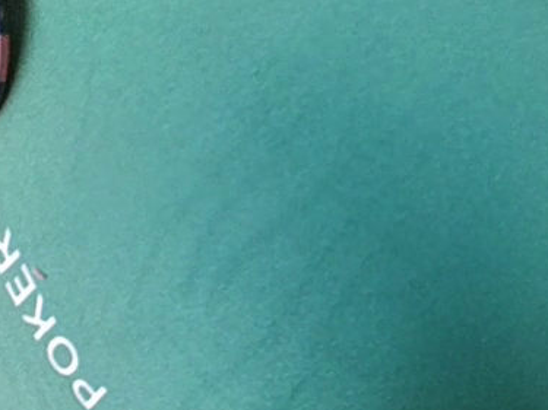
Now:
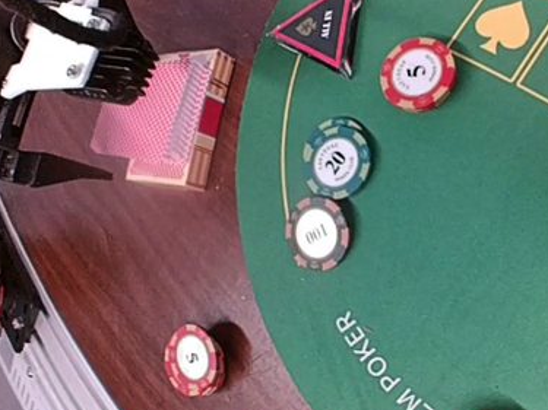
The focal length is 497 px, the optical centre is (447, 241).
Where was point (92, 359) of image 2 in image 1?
out of view
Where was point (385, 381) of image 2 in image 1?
[80, 388]
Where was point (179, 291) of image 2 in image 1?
out of view
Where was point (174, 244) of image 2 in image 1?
out of view
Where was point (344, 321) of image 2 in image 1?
[2, 251]
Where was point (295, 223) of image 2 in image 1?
out of view
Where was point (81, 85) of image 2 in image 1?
out of view
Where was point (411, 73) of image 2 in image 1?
out of view
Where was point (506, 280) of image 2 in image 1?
[342, 191]
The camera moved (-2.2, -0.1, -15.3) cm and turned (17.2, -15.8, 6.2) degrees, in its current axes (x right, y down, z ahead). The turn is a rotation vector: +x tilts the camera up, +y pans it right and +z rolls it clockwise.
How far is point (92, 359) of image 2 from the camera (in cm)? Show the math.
Match in image 1: out of view, so can't triangulate
Depth by eye ≈ 31.5 cm
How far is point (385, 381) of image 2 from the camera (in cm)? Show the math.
Match in image 1: (80, 388)
Lens distortion: too large to triangulate
Depth by eye ≈ 24.8 cm
